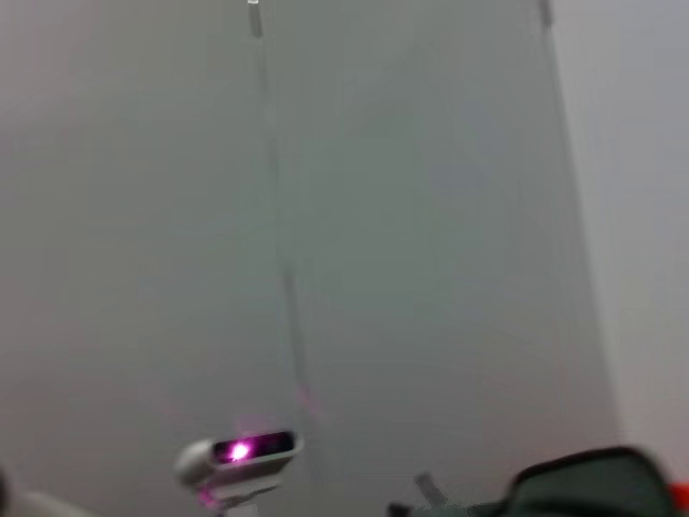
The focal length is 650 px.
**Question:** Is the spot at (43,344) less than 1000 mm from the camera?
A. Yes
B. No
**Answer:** A

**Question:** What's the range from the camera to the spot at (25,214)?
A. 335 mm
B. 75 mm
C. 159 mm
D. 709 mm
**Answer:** D

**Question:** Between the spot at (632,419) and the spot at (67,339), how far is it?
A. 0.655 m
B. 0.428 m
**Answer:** A

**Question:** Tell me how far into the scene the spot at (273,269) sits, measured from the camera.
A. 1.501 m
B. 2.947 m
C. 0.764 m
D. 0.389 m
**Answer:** C

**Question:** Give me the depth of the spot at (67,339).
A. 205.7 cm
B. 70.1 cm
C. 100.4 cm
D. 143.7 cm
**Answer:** B

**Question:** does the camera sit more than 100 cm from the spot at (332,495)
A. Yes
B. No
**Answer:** B

